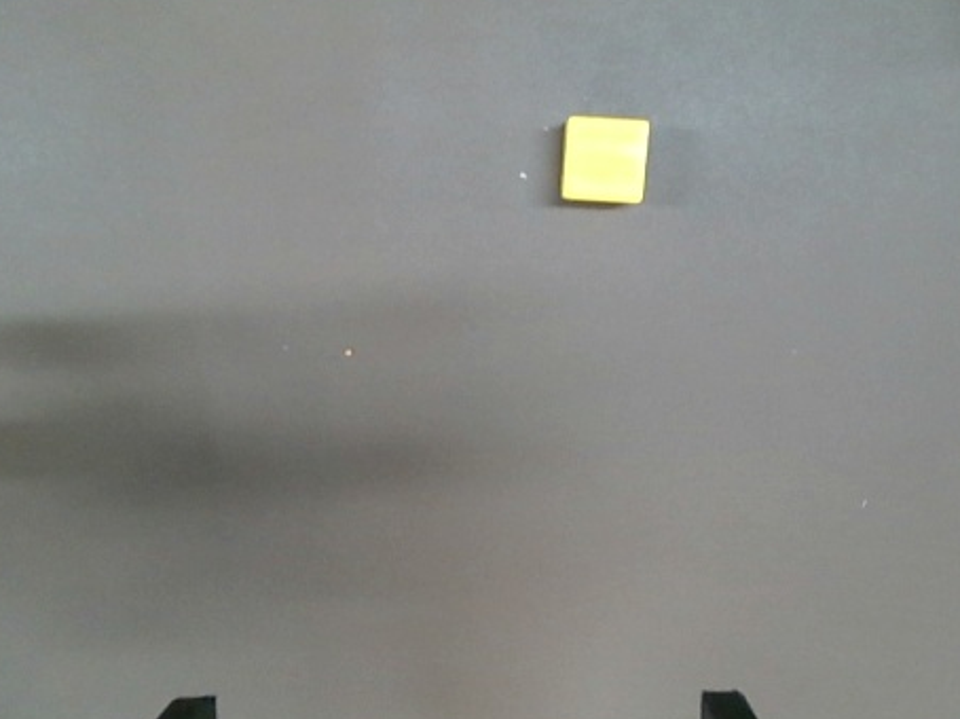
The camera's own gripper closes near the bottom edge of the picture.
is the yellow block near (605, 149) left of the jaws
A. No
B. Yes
A
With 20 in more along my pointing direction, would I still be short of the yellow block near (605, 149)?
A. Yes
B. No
B
